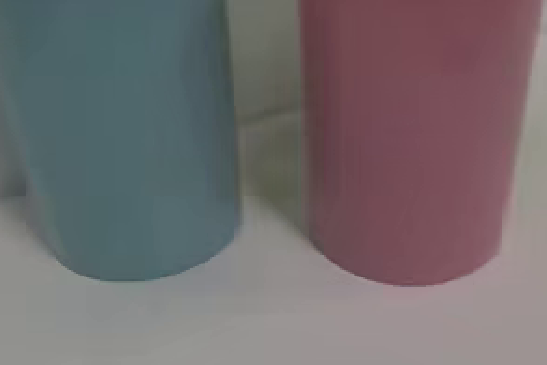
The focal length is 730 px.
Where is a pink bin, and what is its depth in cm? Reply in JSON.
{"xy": [417, 56], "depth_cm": 41.4}
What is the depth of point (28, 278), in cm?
53.2
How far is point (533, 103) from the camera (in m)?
0.747
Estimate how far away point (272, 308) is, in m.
0.503
